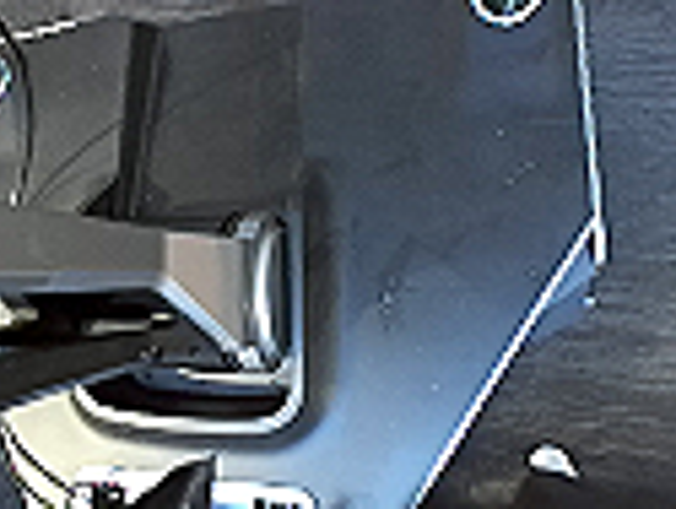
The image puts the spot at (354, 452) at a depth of 37 centimeters.
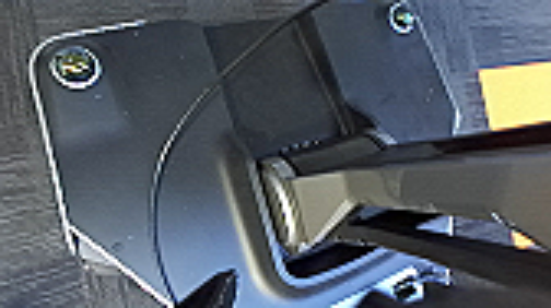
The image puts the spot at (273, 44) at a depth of 52 centimeters.
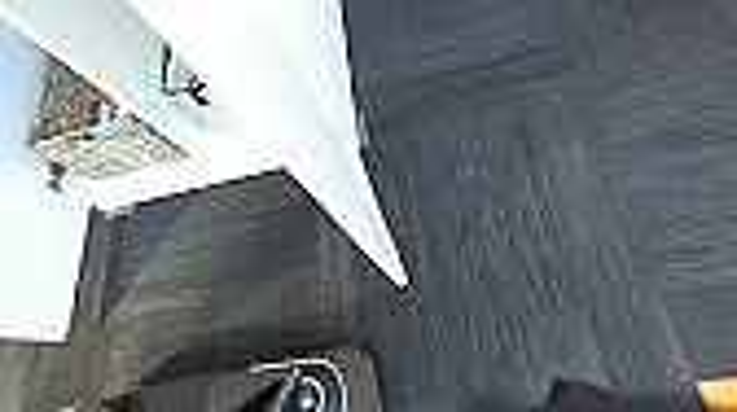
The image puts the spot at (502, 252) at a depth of 82 centimeters.
